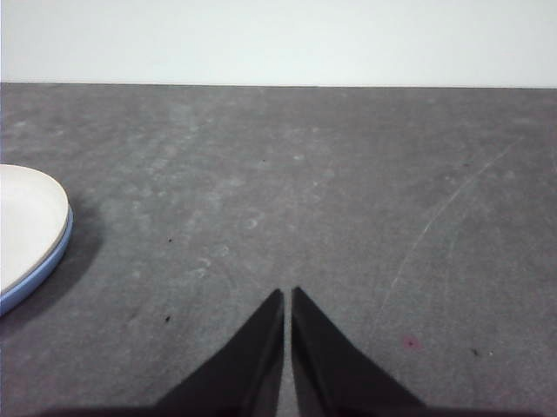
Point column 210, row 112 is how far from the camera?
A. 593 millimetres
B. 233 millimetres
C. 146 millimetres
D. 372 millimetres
A.

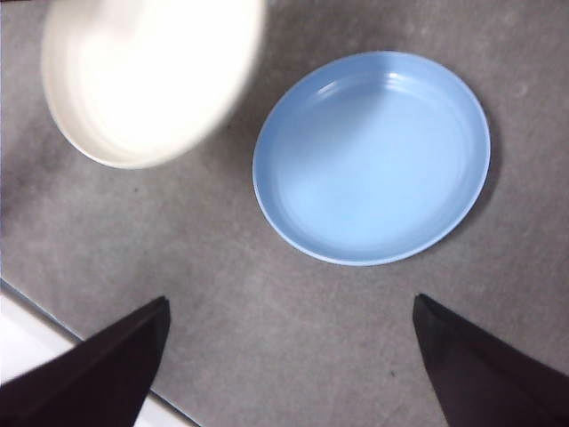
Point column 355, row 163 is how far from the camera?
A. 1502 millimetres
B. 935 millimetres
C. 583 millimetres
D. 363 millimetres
D.

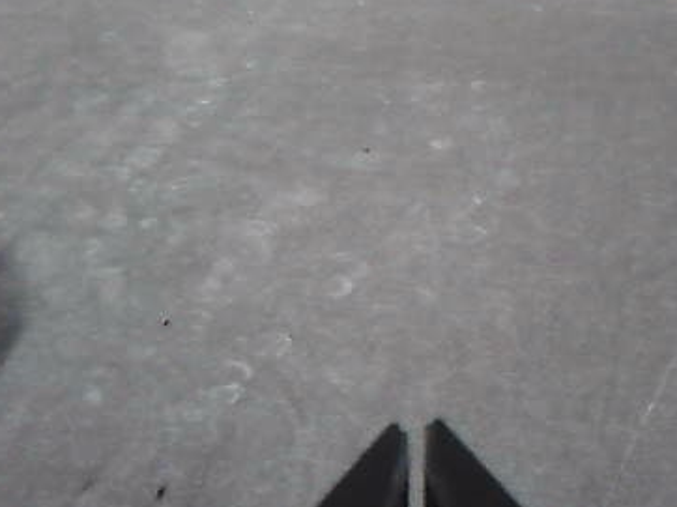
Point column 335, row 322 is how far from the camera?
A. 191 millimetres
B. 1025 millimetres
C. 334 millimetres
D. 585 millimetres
C.

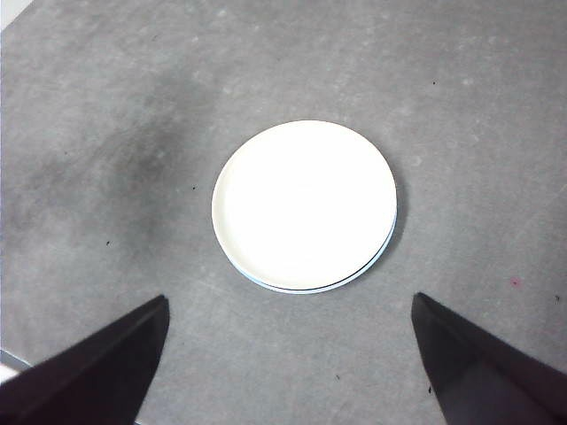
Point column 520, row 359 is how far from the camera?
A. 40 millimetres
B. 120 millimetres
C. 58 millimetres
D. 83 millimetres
D.

